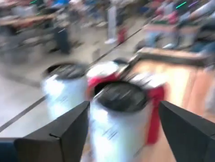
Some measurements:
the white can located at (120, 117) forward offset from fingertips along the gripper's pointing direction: 0.9 cm
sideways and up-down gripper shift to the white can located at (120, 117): left: 0.3 cm and down: 1.5 cm
